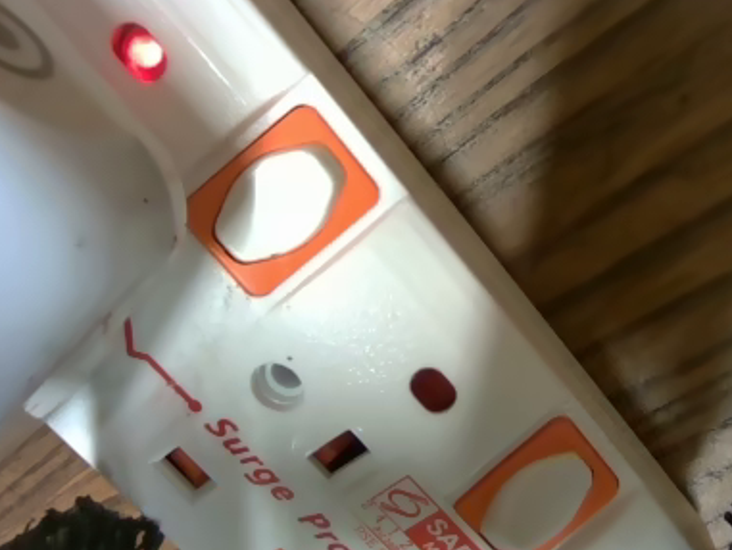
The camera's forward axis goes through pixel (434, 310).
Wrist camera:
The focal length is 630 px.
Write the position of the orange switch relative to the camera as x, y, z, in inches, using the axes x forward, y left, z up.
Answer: (3.0, 0.7, 0.6)
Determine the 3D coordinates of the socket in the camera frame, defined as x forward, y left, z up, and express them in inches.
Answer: (3.3, 0.2, -0.5)
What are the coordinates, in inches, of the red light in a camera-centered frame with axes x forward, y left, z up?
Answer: (2.8, 1.4, 1.2)
